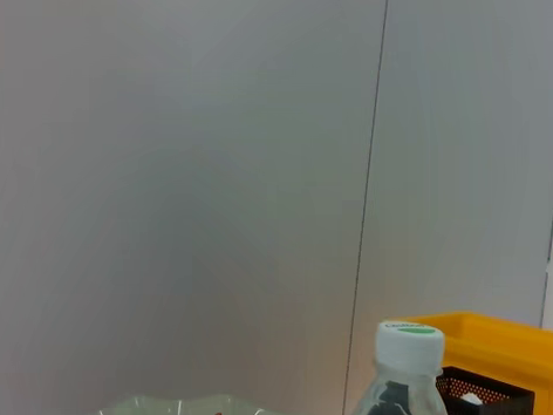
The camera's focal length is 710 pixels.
Input: Find the distance between the spot at pixel column 459, row 383 and the spot at pixel column 173, row 192. (in cm)
Output: 26.8
Input: Estimate the true distance between the spot at pixel column 128, row 22 and the spot at pixel column 117, row 400. (in cm)
Output: 29.0
Input: Please tell me the depth of the spot at pixel column 117, row 400 as seen from the camera. (in cm)
Output: 55.9
